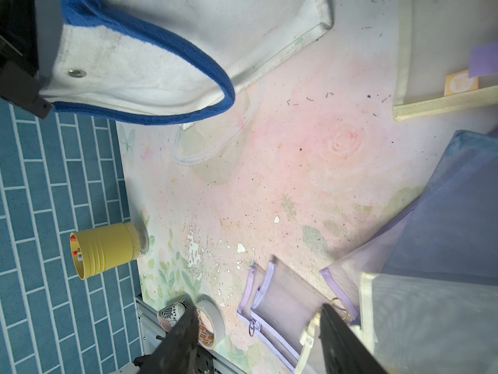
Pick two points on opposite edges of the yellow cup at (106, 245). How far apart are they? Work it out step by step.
True size ~ 10.6 cm
Edge pixels: (99, 227), (114, 267)
Size in pixels = sqrt((114 - 99)**2 + (267 - 227)**2) = 43 px
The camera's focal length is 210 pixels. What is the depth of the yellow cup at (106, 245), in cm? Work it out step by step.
Distance from the camera = focal length * true size / size in pixels = 210 * 10.6 / 43 = 51.8 cm
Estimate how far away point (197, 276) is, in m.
0.485
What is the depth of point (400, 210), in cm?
22.8
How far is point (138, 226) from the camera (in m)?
0.651
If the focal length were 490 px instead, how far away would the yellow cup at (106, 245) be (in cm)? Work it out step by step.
Distance from the camera = focal length * true size / size in pixels = 490 * 10.6 / 43 = 120.8 cm
